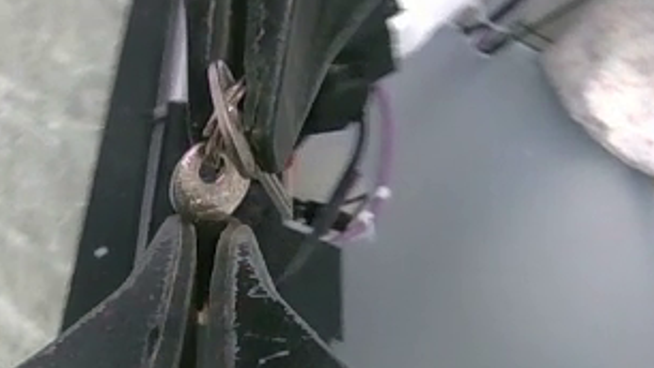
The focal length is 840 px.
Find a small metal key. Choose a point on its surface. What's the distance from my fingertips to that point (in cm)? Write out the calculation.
Where the fingertips would meet: at (213, 242), depth ≈ 14.9 cm
Small metal key: at (210, 189), depth ≈ 13.9 cm
Forward = object depth − fingertip depth = 13.9 − 14.9 = -1.0 cm
Right of the fingertips ≈ 0.0 cm
Down from the fingertips ≈ -1.0 cm
Distance = √(forward² + right² + down²) = √((-1.0)² + 0.0² + (-1.0)²) = 1.4 cm
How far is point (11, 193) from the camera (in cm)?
43.4
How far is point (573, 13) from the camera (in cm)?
78.0
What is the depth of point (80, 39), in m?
0.525
